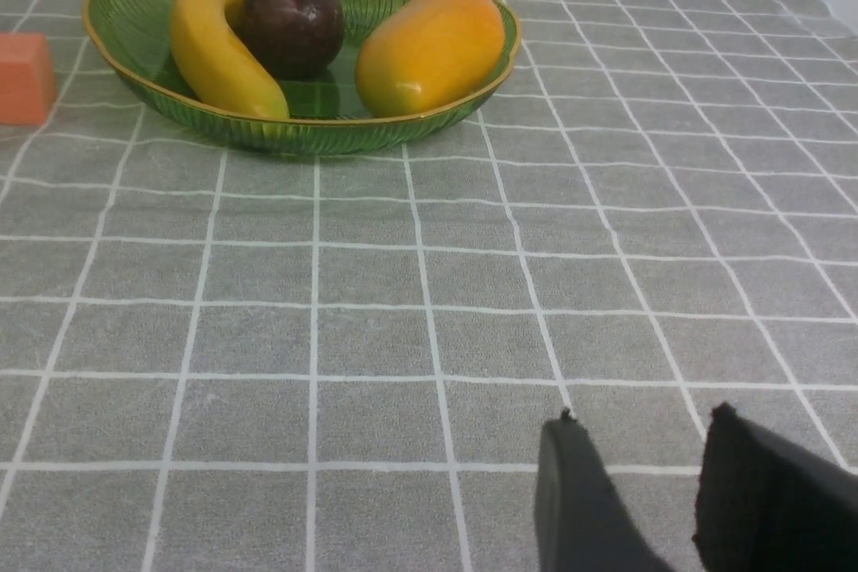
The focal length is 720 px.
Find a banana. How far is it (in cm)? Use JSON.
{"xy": [227, 78], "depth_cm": 37.8}
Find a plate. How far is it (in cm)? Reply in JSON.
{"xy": [330, 128], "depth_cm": 35.4}
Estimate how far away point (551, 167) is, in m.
0.393
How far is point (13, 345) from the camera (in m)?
0.276
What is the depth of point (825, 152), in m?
0.428
